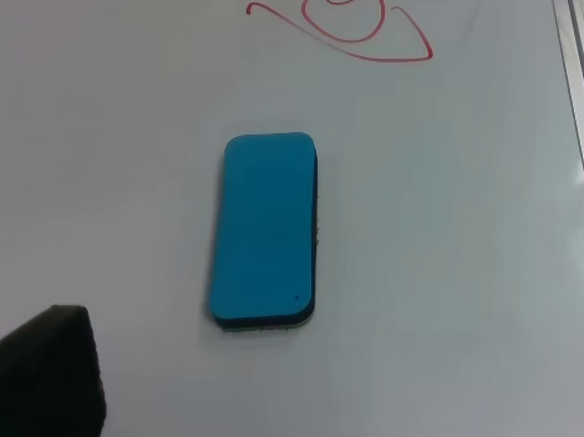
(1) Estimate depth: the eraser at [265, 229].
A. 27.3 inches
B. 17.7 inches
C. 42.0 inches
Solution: B. 17.7 inches
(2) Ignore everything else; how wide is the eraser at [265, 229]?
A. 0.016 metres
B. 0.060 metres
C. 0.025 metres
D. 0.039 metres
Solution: B. 0.060 metres
